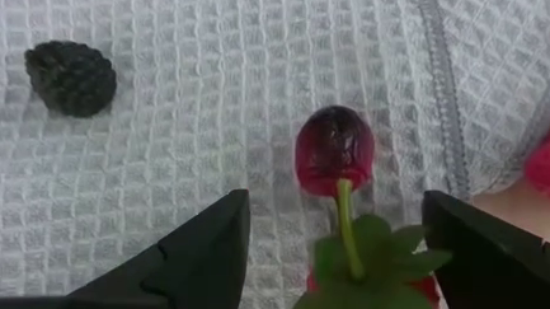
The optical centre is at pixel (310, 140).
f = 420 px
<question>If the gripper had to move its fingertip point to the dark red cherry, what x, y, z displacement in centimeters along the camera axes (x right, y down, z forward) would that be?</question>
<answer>(-0.4, -1.6, -0.8)</answer>
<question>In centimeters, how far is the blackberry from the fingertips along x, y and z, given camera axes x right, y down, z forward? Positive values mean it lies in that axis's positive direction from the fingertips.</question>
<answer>(-7.8, -3.5, 0.8)</answer>
